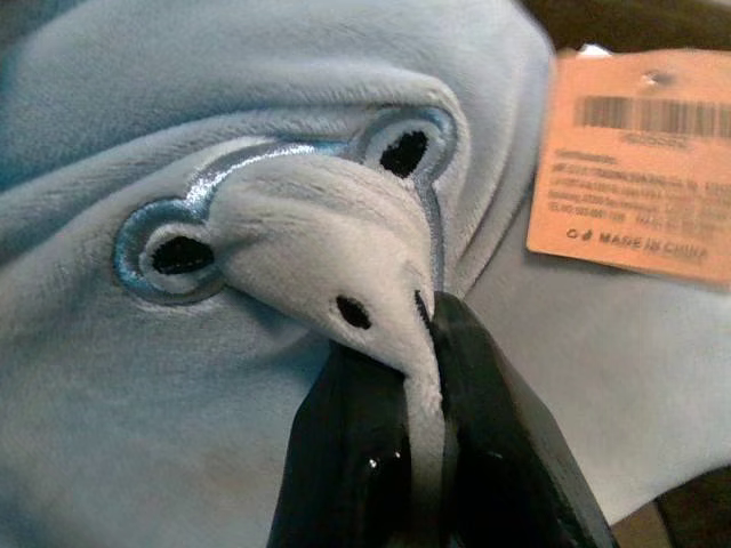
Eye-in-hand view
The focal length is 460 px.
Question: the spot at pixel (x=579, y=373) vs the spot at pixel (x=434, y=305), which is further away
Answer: The spot at pixel (x=579, y=373).

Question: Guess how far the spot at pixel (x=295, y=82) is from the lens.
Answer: Approximately 8.3 cm.

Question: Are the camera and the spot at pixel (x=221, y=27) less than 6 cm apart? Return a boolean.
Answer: False

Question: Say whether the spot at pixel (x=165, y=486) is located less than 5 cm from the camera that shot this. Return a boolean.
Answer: False

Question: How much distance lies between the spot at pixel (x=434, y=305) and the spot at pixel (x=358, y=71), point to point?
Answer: Approximately 4.4 cm.

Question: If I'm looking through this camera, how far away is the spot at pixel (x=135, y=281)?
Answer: Approximately 8.1 cm.

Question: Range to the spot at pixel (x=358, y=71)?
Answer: Approximately 8.4 cm.

